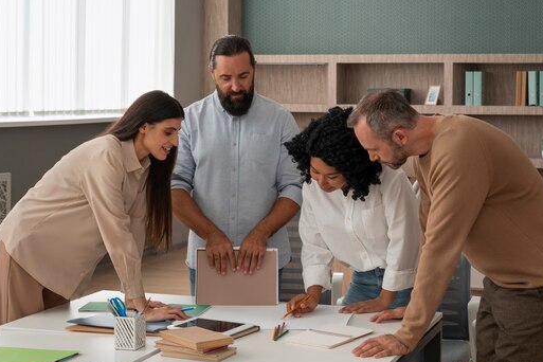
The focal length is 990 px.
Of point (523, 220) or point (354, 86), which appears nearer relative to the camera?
point (523, 220)

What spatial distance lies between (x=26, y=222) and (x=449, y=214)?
142 centimetres

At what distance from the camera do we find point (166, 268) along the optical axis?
26.1ft

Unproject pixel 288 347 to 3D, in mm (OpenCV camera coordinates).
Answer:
(50, 487, 2897)

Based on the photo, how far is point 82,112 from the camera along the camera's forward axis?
24.7ft

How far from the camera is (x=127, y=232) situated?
3.15 m

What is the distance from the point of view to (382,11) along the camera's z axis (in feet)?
29.2

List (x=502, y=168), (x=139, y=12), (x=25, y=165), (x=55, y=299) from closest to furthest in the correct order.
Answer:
(x=502, y=168) < (x=55, y=299) < (x=25, y=165) < (x=139, y=12)

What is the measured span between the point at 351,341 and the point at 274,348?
24 cm

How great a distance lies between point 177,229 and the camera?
8846mm

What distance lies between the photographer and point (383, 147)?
112 inches

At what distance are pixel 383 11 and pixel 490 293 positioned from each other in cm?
618

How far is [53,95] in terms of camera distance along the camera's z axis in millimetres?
7105

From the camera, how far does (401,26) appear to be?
8.84 m

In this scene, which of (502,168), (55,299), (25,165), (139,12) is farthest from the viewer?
(139,12)

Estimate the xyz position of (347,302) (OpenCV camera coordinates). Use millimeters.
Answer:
(267, 425, 3473)

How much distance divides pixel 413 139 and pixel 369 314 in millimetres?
725

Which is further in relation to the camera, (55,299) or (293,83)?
(293,83)

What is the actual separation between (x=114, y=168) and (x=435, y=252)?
1.06 metres

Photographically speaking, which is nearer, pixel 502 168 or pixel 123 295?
pixel 502 168

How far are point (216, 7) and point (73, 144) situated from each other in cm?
245

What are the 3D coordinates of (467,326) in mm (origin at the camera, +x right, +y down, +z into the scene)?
(765, 569, 3869)

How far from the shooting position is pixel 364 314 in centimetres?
328
